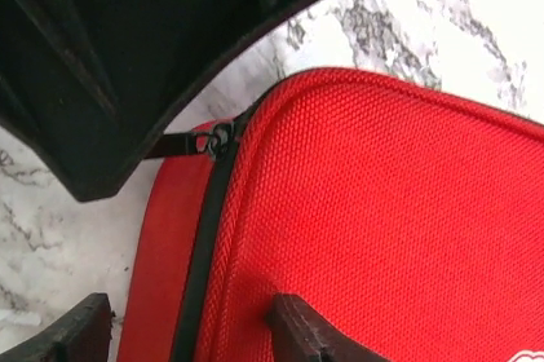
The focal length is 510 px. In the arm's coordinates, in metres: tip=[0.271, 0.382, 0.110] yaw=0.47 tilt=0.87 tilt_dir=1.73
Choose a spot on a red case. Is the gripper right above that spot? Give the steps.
Red case: at (451, 230)
Spot straight below the gripper: (191, 302)
Offset right in the image ≈ 0.087 m
Offset up in the image ≈ 0.020 m
Image right, in the arm's axes = (cos(yaw), sin(yaw)) = (cos(0.47), sin(0.47)) = (0.892, 0.453)
Image up, in the arm's axes = (-sin(yaw), cos(yaw)) = (-0.453, 0.892)
Move = offset right * image right + offset up * image up = 0.087 * (0.892, 0.453) + 0.020 * (-0.453, 0.892) = (0.069, 0.057) m
Goal = tip + move = (0.271, 0.382) + (0.069, 0.057) = (0.340, 0.439) m
Length of the move = sqrt(0.069^2 + 0.057^2) = 0.089 m
Lined up (within 0.02 m)? 0.089 >= 0.02, so no
